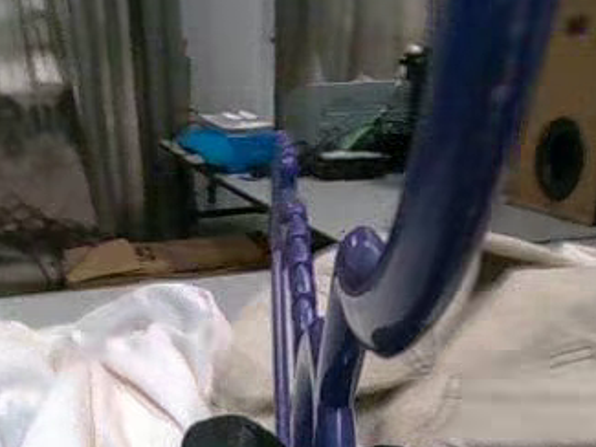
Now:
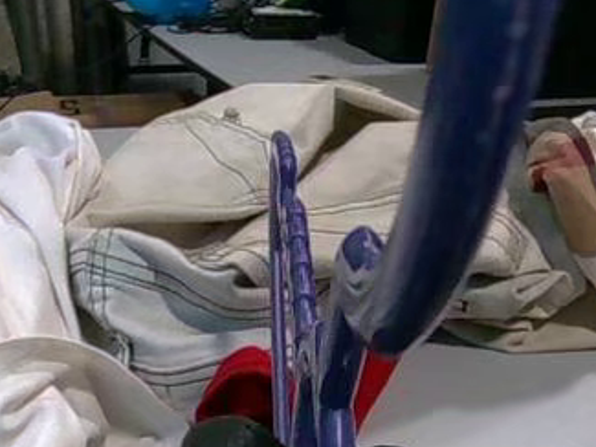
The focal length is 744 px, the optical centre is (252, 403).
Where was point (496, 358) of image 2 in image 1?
out of view
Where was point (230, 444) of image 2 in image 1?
on the gripper
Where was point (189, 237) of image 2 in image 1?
hidden
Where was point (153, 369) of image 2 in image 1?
out of view
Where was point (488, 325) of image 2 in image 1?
out of view
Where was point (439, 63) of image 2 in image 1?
on the gripper
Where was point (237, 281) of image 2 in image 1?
out of view
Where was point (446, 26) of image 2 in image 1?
on the gripper
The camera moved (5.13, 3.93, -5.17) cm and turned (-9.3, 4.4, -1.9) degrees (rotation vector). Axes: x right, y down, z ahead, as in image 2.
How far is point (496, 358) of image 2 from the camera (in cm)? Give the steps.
In image 1: out of view, so can't triangulate
Estimated depth ≈ 45.3 cm
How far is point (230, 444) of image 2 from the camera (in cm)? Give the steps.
In image 1: it moves with the camera, so can't triangulate
Estimated depth ≈ 8.5 cm
